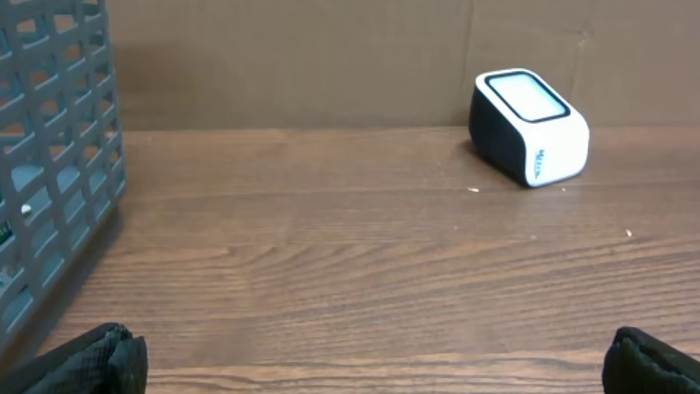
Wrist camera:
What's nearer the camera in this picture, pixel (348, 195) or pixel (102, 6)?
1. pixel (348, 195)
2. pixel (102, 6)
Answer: 2. pixel (102, 6)
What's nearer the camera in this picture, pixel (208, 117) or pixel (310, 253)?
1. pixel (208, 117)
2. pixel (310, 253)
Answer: 2. pixel (310, 253)
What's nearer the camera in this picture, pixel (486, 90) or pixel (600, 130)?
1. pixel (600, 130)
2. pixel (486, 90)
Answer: 2. pixel (486, 90)
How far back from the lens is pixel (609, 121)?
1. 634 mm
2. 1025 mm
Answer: 1. 634 mm
